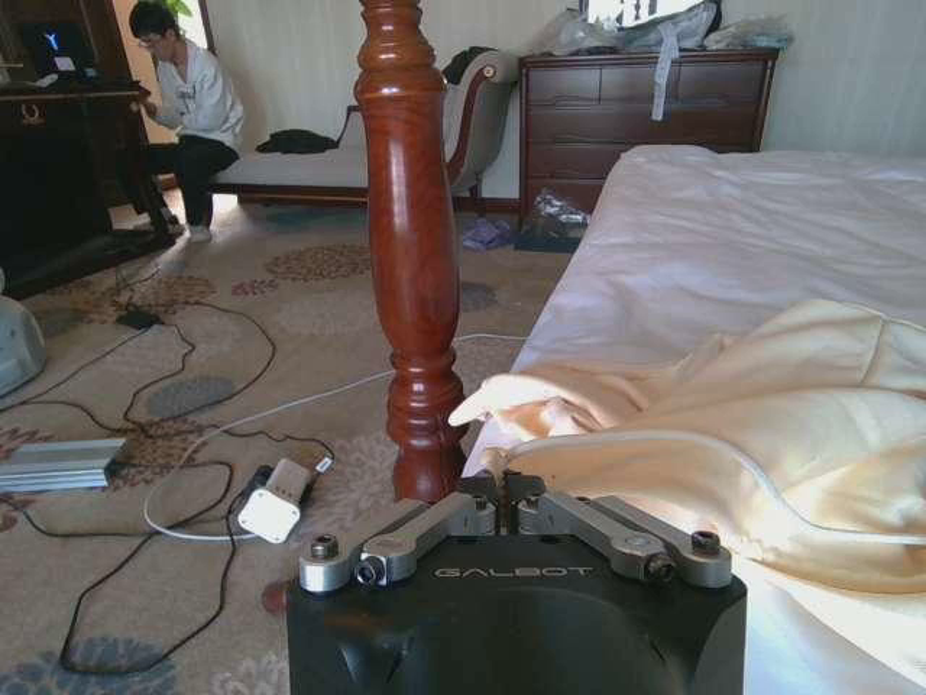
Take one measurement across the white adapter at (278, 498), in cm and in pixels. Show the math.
Real size ≈ 17.6 cm
Opposite edges: (257, 535), (300, 464)
Size in the image = √((300 - 257)² + (535 - 464)²) = 83 px
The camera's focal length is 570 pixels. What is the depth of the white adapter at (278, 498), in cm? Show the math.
Distance = focal length · real size / size in the image = 570 · 17.6 / 83 = 120.9 cm
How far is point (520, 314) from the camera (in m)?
2.136
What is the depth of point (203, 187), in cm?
316.0
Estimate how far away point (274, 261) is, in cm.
282.0
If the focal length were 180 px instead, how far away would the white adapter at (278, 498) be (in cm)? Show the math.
Distance = focal length · real size / size in the image = 180 · 17.6 / 83 = 38.2 cm
